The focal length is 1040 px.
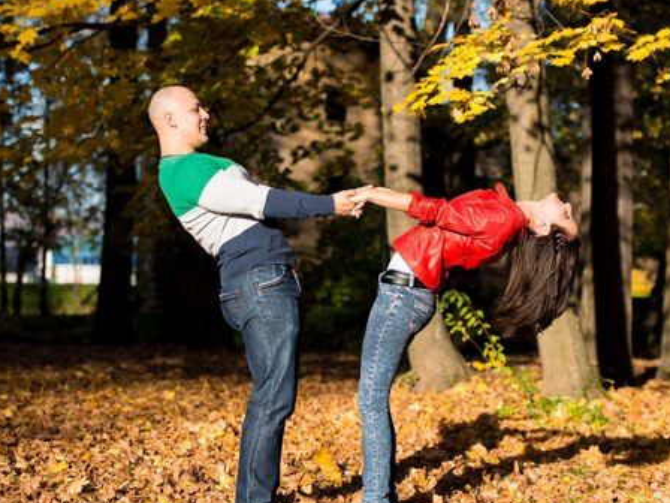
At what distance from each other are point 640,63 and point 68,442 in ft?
53.6

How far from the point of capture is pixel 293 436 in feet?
27.3

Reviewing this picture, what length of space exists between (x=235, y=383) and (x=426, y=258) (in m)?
8.61

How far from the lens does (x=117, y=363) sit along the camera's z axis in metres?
15.9

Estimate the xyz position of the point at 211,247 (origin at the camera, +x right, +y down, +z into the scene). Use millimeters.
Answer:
(-612, -18, 5160)

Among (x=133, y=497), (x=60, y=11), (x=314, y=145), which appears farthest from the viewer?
(x=314, y=145)

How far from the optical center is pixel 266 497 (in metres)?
5.08

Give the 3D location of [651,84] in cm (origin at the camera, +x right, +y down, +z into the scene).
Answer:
(652, -344, 2164)

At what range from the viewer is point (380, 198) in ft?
15.8

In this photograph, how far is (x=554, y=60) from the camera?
783cm

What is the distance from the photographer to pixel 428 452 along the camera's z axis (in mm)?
7647

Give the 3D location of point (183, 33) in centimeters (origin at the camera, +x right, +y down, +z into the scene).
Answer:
(-180, -258, 1238)

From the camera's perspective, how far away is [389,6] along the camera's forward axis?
1117 cm

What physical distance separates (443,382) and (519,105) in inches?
123

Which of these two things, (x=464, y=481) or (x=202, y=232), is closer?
(x=202, y=232)

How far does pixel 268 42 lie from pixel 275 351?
766cm

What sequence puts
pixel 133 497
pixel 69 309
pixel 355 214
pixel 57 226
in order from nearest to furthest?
pixel 355 214
pixel 133 497
pixel 57 226
pixel 69 309

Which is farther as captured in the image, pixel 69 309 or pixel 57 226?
pixel 69 309

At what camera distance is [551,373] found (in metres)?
10.2

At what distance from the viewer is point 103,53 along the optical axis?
1172 centimetres

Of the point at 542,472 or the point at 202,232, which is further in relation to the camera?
the point at 542,472

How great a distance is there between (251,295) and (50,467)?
249 cm

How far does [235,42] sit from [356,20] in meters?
2.13
